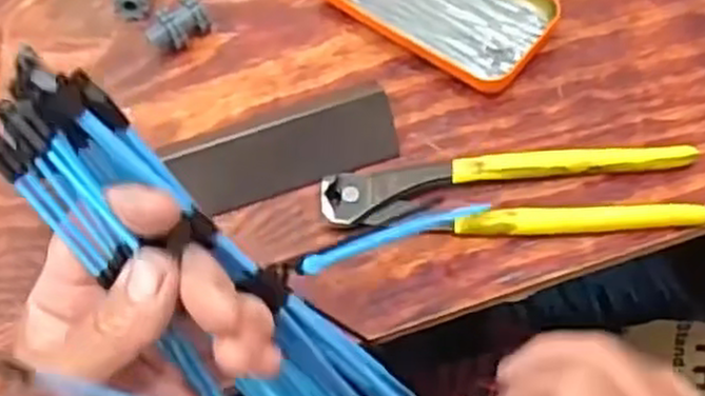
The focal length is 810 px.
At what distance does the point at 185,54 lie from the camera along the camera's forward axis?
0.522m

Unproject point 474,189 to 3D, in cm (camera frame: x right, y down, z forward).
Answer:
(6.8, -0.4, 43.7)

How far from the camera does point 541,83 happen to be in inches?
18.91

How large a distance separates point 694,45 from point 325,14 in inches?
8.96

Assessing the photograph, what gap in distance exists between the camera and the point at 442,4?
512 millimetres

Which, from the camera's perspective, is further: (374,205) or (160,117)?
(160,117)

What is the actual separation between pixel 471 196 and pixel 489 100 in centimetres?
7.1

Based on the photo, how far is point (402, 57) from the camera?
0.497 m

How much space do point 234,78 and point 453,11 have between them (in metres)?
0.141

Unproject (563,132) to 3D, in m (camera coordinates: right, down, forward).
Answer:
(0.123, -0.038, 0.462)

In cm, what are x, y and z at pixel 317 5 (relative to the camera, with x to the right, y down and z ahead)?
(-2.0, -12.0, 52.6)

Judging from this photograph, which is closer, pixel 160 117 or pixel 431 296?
pixel 431 296

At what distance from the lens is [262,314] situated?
28.2cm

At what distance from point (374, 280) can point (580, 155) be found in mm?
132

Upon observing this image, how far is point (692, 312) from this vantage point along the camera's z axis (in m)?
1.049

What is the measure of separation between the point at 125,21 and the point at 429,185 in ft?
0.769

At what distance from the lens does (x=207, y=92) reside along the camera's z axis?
506 millimetres

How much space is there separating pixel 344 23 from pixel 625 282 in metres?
0.605

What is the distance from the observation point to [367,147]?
46.9 cm

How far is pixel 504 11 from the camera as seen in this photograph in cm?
50.1
